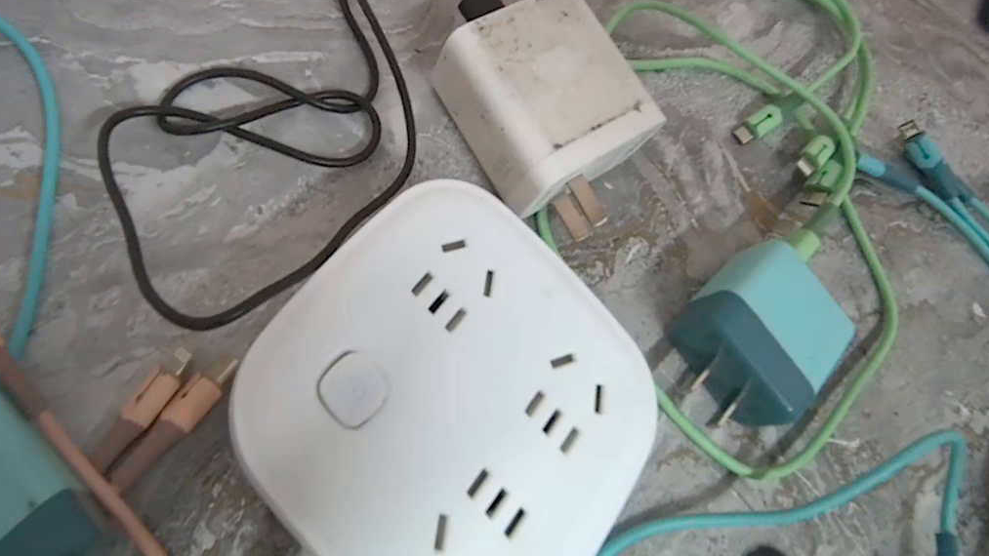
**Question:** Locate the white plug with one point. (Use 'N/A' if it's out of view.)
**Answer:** 549,107

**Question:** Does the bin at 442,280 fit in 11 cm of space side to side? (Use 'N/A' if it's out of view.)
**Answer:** N/A

